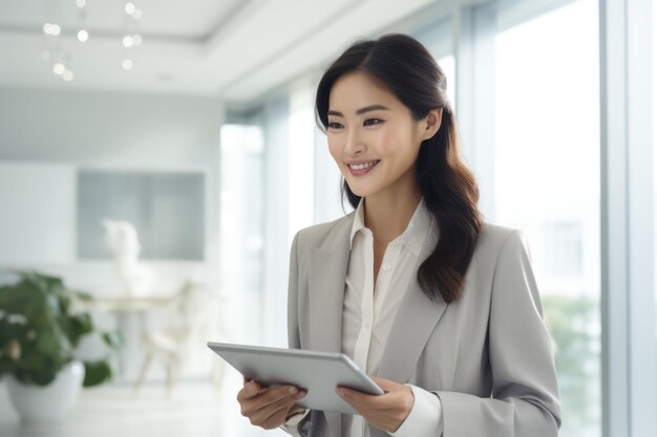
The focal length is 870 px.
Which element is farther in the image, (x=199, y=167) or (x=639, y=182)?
(x=199, y=167)

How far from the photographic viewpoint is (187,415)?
257 inches

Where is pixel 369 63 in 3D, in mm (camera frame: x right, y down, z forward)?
(74, -278, 1557)

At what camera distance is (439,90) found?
159 cm

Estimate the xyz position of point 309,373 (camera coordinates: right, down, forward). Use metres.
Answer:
(-0.03, 0.24, 1.33)

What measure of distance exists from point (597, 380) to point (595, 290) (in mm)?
377

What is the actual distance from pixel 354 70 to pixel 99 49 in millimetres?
5410

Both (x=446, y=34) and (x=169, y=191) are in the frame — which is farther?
(x=169, y=191)

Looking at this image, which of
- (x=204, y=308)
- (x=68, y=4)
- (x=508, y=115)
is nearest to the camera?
(x=508, y=115)

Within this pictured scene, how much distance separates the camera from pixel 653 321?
129 inches

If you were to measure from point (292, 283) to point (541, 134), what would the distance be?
2.52 m

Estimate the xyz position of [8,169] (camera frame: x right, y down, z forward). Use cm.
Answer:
(-284, -44, 771)

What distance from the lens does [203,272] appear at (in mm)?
8328

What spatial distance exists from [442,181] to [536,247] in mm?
2526

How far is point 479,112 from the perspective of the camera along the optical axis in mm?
4363

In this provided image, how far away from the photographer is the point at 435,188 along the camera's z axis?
1.63m

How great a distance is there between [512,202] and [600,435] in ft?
3.97

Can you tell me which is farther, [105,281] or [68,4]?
[105,281]

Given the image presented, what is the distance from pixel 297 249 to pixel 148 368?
6.39m

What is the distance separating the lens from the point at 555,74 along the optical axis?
152 inches

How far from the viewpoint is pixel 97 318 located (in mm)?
8086

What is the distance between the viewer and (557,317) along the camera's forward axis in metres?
3.92

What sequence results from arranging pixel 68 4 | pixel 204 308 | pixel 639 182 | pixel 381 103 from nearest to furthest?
pixel 381 103, pixel 639 182, pixel 68 4, pixel 204 308
